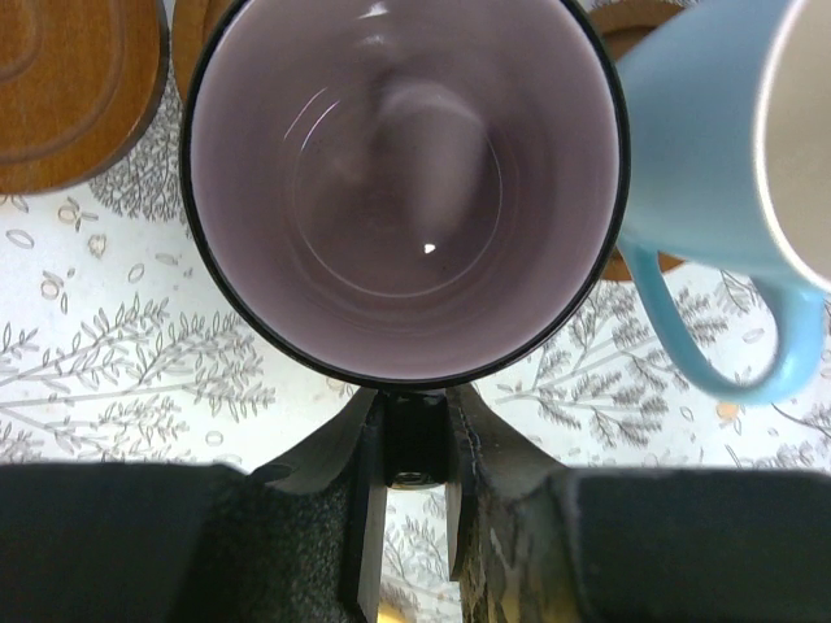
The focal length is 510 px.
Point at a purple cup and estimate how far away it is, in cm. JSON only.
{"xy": [405, 168], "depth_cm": 14.3}
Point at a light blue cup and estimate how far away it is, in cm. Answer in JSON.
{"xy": [729, 85], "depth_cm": 10.7}
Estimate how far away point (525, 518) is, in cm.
4.3
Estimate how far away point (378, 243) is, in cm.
14.5
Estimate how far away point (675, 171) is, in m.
0.129
